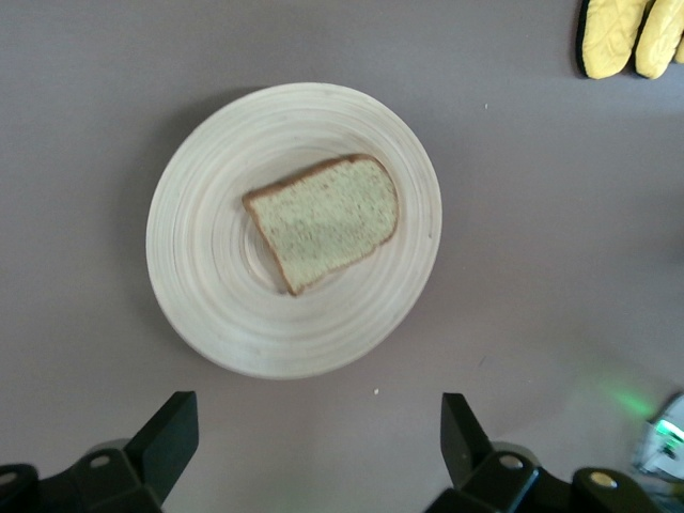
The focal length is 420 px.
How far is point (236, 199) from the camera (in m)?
0.40
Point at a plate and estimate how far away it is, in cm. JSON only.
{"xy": [214, 279], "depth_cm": 41.1}
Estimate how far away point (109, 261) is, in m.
0.39
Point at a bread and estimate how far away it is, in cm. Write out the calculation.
Location: (326, 218)
Edges: (269, 246), (392, 181)
Size in pixels = √((392 - 269)² + (246 - 181)²) = 139 px
Physical size ≈ 14.1 cm
Distance = focal length × physical size / size in pixels = 420 × 14.1 / 139 = 42.6 cm
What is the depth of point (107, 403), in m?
0.43
